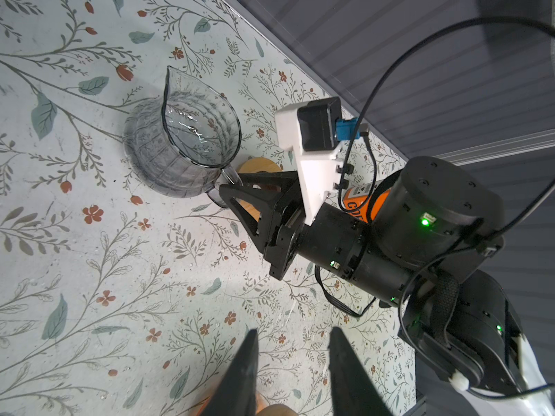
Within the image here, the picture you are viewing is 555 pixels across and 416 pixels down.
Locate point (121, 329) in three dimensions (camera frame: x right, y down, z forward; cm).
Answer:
(-15.9, 11.7, 25.2)

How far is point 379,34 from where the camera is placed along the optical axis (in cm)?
42.2

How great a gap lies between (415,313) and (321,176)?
0.431 feet

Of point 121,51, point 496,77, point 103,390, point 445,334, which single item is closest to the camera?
point 445,334

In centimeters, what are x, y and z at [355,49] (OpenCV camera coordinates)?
(15.9, -29.9, 46.0)

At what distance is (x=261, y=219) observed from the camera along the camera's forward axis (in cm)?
22.9

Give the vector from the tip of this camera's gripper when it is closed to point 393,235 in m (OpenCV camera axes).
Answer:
(0.081, -0.032, 0.074)

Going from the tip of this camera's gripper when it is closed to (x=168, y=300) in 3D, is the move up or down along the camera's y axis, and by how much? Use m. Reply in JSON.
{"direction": "down", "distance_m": 0.049}

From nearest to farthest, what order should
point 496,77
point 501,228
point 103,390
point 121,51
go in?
point 501,228 → point 103,390 → point 121,51 → point 496,77

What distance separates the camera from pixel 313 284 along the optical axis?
17.17 inches

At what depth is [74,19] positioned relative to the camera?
25.1cm

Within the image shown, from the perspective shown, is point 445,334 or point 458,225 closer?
point 458,225

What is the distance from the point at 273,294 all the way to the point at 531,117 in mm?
768

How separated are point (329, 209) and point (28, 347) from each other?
280 mm

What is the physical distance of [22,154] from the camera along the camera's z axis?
22.0cm

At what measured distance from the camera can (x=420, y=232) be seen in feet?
0.495

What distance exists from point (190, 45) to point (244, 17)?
126mm

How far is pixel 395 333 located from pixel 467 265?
0.579 m

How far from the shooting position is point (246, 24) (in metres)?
0.391

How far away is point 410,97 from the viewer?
0.560 meters

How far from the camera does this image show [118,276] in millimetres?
254

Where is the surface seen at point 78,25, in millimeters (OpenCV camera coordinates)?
(-202, -174, 253)

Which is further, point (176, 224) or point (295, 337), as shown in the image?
point (295, 337)

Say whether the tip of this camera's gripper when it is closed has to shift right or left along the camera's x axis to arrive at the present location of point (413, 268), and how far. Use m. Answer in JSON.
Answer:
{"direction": "right", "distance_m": 0.101}

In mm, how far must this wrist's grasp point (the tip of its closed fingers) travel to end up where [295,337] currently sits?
341

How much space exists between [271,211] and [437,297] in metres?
0.148

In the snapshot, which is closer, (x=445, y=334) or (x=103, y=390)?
(x=445, y=334)
